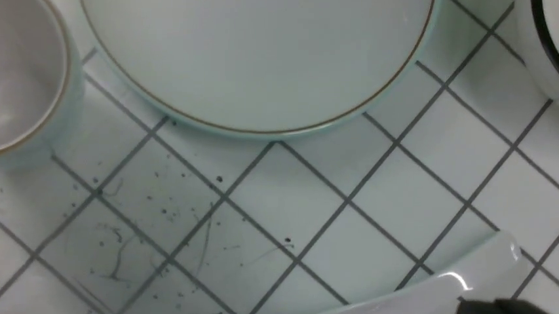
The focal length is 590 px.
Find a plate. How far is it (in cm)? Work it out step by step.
Pixel: (259, 35)
Opposite edges: (97, 41), (423, 41)
Apparent size = 423 − 97 = 326 px
True size ≈ 15.8 cm
Distance = focal length × true size / apparent size = 590 × 15.8 / 326 = 28.6 cm
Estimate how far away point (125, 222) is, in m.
0.28
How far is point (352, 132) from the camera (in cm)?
30.4
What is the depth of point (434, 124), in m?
0.31
